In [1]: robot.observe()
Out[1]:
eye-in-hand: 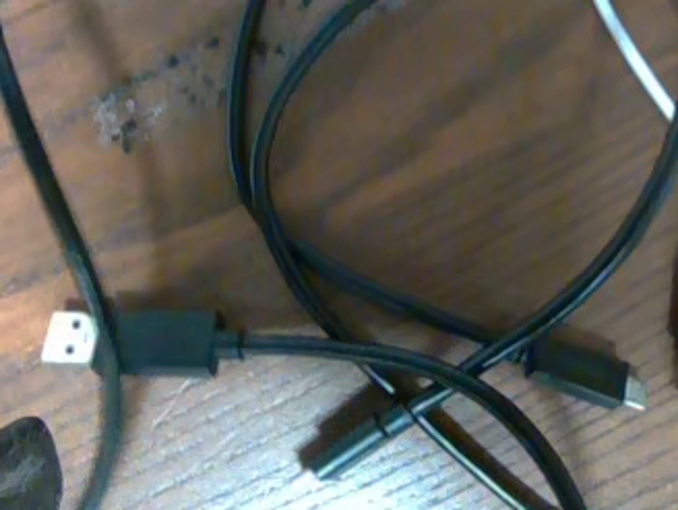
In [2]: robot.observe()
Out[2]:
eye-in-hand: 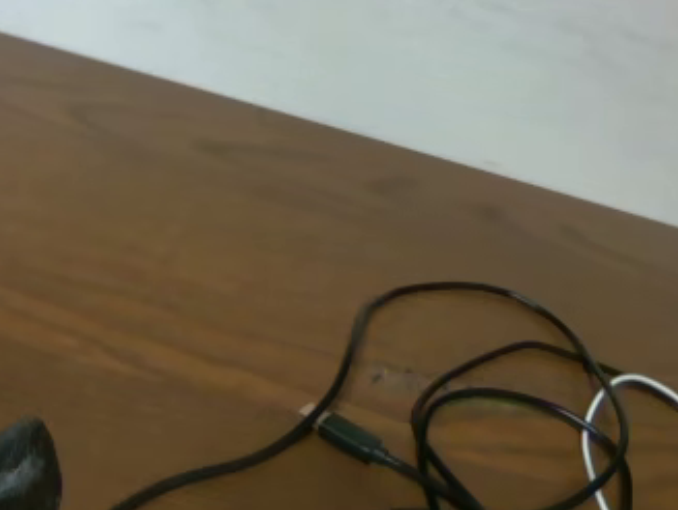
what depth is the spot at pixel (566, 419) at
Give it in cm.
Estimated at 36.4 cm.
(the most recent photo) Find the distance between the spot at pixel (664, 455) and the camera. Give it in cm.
Maybe 35.7 cm.
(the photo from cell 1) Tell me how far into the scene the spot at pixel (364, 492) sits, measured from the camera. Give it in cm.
Estimated at 15.4 cm.
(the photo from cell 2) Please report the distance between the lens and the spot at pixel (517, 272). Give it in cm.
I'd say 48.5 cm.
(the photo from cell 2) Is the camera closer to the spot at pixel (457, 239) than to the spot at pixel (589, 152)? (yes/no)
Yes.
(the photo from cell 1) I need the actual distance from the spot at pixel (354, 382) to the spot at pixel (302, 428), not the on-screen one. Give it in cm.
Close to 1.6 cm.
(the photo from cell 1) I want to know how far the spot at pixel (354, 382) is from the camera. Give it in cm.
Somewhere near 15.5 cm.
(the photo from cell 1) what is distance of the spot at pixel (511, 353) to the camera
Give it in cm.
About 14.1 cm.
